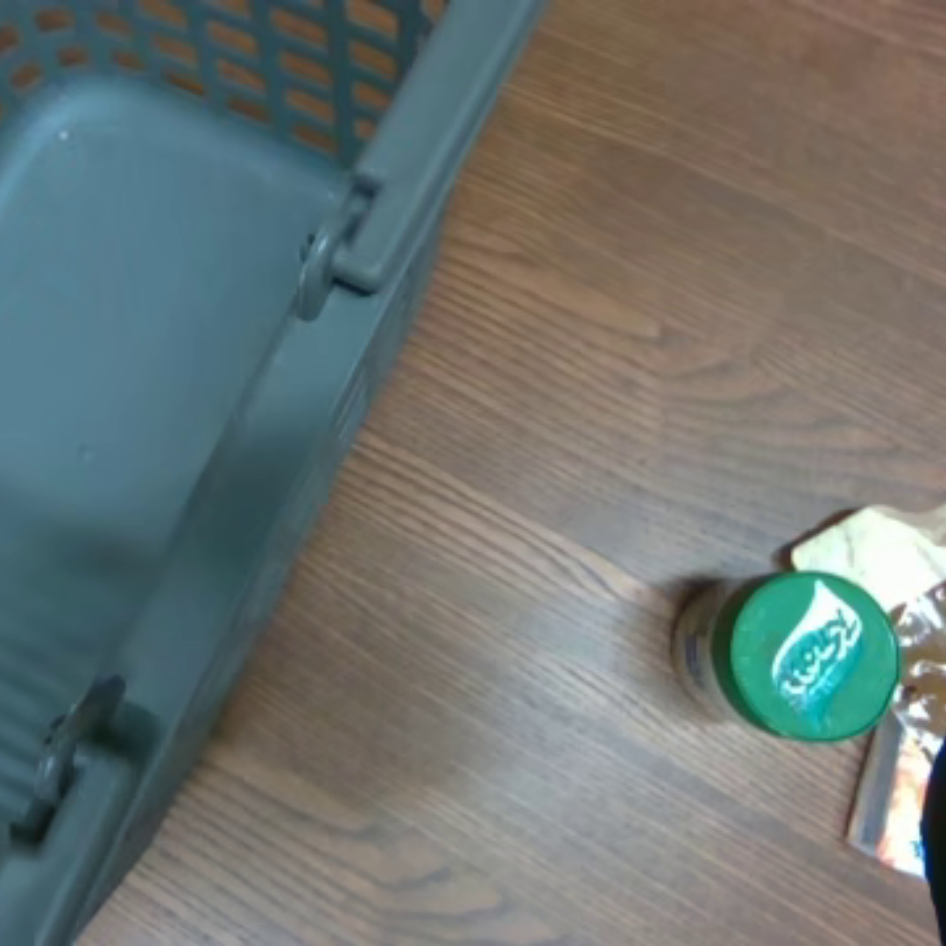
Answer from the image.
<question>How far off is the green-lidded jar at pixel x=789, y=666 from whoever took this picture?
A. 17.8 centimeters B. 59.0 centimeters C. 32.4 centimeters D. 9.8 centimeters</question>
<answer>C.</answer>
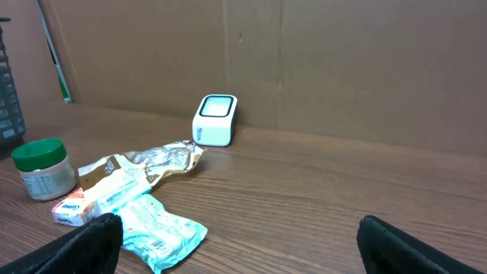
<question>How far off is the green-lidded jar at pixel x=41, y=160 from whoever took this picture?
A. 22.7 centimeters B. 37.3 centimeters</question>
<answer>B.</answer>
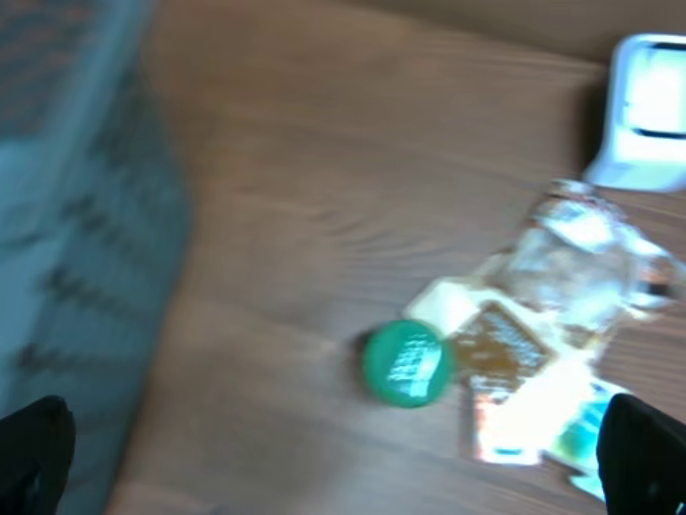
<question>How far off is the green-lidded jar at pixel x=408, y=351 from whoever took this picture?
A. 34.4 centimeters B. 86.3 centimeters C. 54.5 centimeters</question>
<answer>A.</answer>
